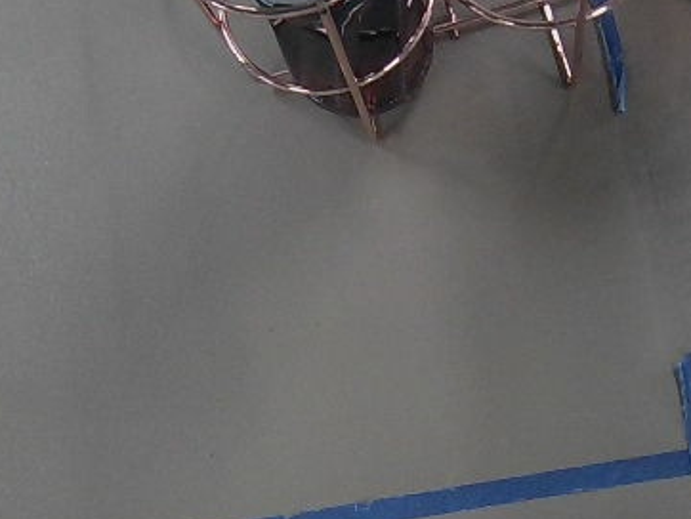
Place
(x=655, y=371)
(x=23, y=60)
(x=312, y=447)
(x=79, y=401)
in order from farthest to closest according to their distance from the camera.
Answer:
(x=23, y=60) > (x=79, y=401) > (x=312, y=447) > (x=655, y=371)

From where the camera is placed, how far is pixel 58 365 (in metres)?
0.402

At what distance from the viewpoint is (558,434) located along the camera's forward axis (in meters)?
0.346

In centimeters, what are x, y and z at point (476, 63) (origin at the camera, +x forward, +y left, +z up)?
(39.3, -5.8, 8.7)

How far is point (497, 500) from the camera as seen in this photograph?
0.346 metres

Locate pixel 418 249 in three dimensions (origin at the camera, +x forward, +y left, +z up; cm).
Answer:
(37.8, -3.1, 0.4)

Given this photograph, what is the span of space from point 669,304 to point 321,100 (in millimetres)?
170

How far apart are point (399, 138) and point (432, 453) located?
0.451 feet

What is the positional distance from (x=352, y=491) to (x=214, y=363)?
0.081 m

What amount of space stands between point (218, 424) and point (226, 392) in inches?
0.55

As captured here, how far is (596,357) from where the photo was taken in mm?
350

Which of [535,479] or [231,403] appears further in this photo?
[231,403]

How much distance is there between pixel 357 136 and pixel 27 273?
163mm

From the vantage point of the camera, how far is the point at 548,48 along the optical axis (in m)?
0.387

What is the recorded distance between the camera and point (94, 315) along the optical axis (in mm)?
404

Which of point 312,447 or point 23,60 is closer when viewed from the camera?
point 312,447

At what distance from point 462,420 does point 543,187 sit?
0.341ft

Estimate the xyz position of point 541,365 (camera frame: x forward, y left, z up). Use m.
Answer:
(0.355, -0.079, -0.043)

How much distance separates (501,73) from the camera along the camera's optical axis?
15.34 inches

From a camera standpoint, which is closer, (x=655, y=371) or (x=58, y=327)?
(x=655, y=371)

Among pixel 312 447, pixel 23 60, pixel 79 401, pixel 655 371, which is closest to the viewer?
pixel 655 371

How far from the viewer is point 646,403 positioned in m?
0.341

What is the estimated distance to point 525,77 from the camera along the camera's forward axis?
387mm
